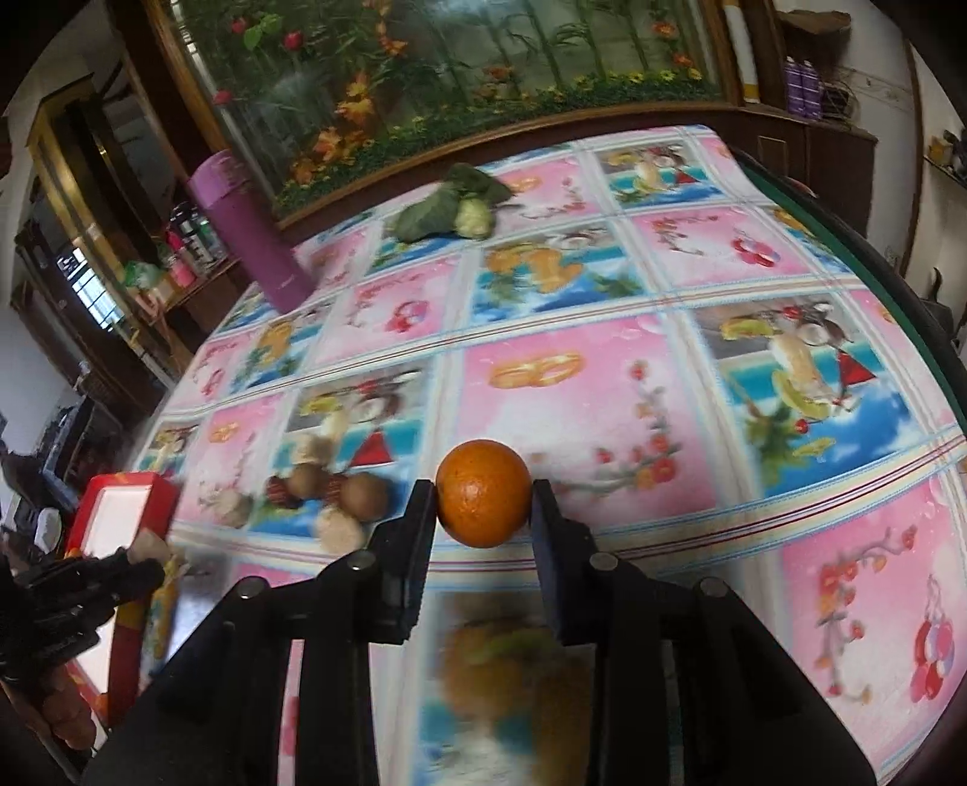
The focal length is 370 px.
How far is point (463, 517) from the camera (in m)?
0.106
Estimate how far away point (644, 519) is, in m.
0.135
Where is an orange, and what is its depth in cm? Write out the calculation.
Pixel: (481, 479)
Edge pixels: (483, 439), (483, 547)
Size in the image = 547 - 439 = 108 px
True size ≈ 3.4 cm
Depth = focal length · true size / size in the image = 370 · 3.4 / 108 = 11.6 cm
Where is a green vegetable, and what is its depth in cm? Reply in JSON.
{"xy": [475, 219], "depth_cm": 33.2}
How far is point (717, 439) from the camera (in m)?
0.143
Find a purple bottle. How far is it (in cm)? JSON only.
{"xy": [223, 189], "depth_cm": 28.3}
